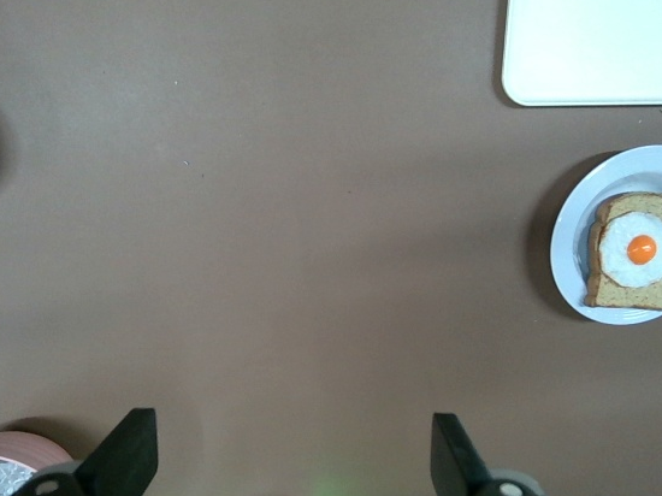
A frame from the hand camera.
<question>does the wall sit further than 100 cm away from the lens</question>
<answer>not in view</answer>
